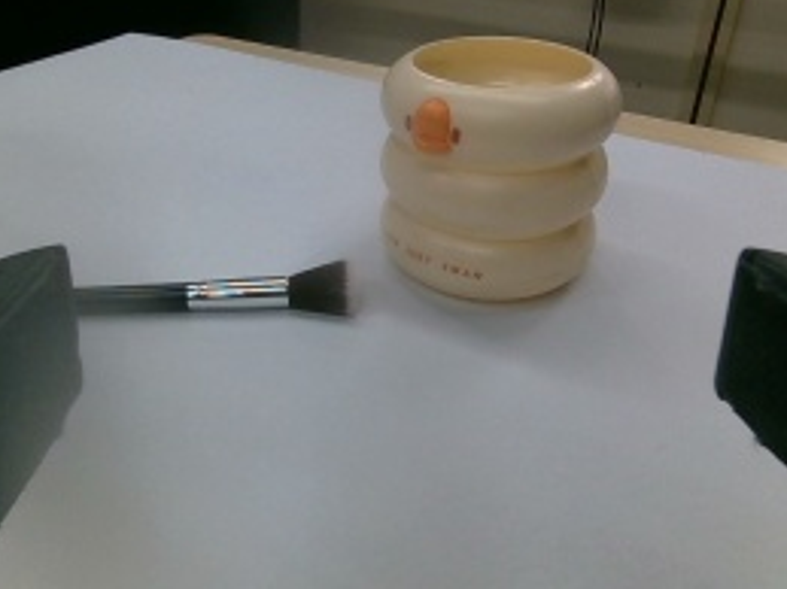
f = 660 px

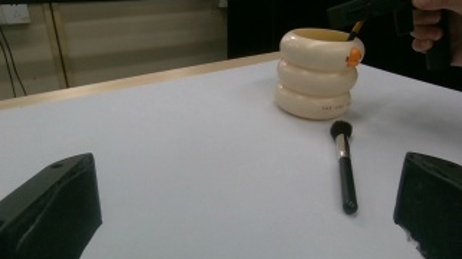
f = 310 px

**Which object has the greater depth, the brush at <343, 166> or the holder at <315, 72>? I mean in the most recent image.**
the holder

